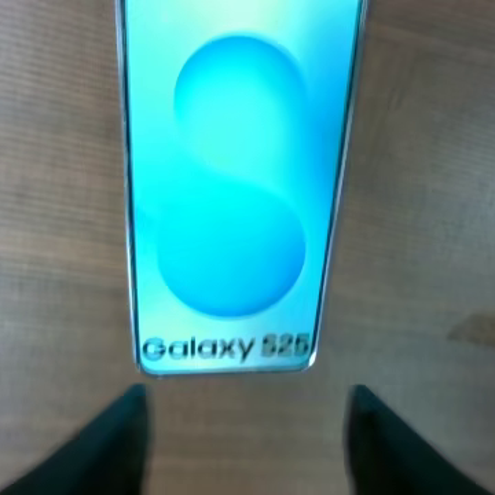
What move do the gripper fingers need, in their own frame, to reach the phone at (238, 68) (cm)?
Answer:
The fingertips need to go 0.5 cm left, 6.3 cm up and 6.9 cm forward.
